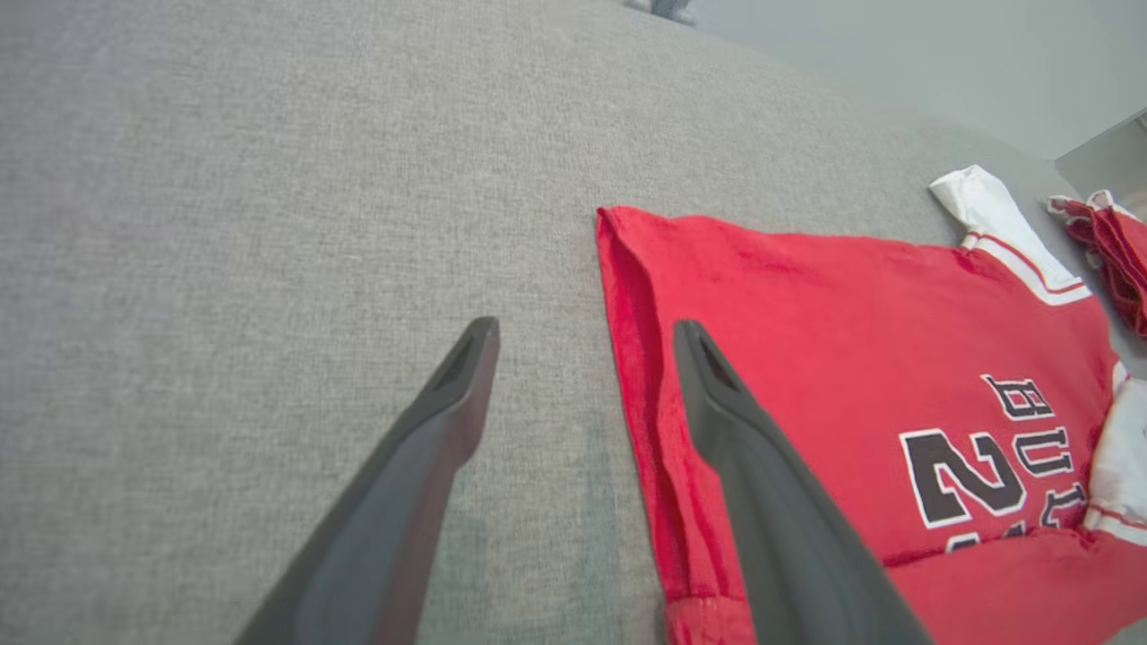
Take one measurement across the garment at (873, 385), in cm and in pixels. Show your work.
True size ≈ 17.8 cm
Endpoints: (846, 238), (913, 597)
Size in pixels = √((913 − 846)² + (597 − 238)²) = 365 px
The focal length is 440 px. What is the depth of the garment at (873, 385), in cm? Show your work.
Distance from the camera = focal length × true size / size in pixels = 440 × 17.8 / 365 = 21.5 cm
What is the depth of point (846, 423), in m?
0.199
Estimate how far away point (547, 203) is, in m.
0.196
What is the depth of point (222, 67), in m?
0.175
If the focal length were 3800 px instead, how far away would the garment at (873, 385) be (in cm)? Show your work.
Distance from the camera = focal length × true size / size in pixels = 3800 × 17.8 / 365 = 185.3 cm
